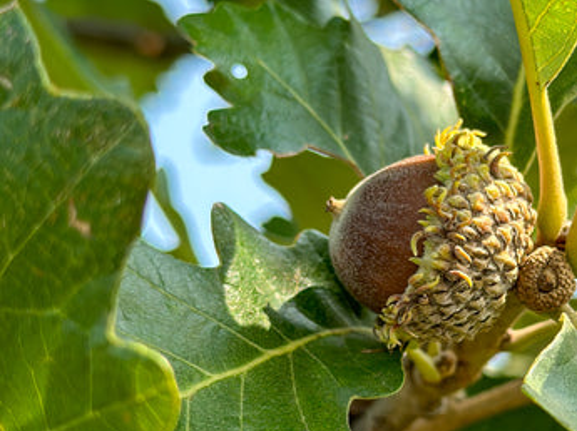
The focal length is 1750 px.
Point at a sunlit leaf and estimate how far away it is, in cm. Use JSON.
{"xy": [245, 413], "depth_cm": 16.5}
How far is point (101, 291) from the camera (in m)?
0.143
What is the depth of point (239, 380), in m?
0.167
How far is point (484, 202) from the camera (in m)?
0.176
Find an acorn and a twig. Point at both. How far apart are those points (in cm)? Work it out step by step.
Acorn: pixel (435, 239), depth ≈ 17.6 cm
Twig: pixel (427, 396), depth ≈ 19.6 cm
Difference in the image plane ≈ 1.7 cm
Depth difference = 19.6 − 17.6 = 2.0 cm
Distance = √(difference in the image plane² + depth difference²) = √(1.7² + 2.0²) = 2.6 cm
